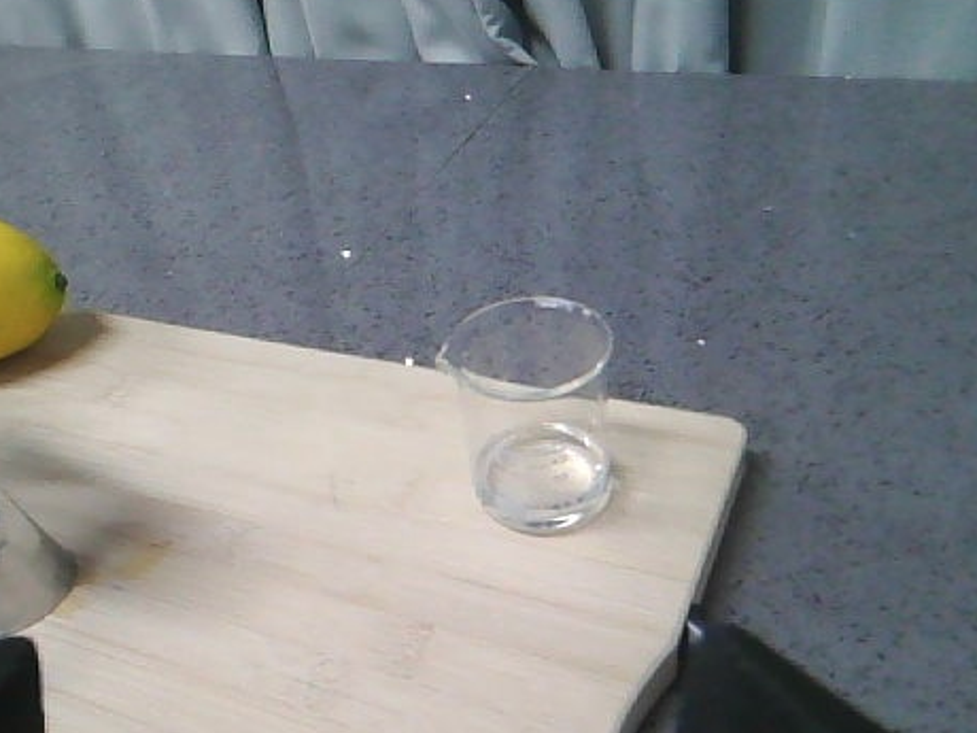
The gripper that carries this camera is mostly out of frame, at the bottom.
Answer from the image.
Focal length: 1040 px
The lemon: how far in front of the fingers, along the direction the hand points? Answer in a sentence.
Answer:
Counting only the direction the gripper points, the lemon is ahead of the jaw tips by 32.1 cm.
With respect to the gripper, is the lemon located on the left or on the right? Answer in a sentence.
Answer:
In this image, the lemon sits on the gripper's left.
